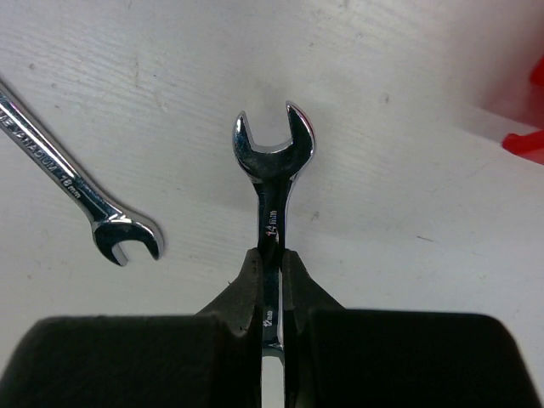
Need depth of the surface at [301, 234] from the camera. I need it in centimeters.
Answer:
The depth of the surface at [301, 234] is 18.1 centimeters.
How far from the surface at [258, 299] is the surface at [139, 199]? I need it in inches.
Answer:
The 3D distance between the surface at [139, 199] and the surface at [258, 299] comes to 4.1 inches.
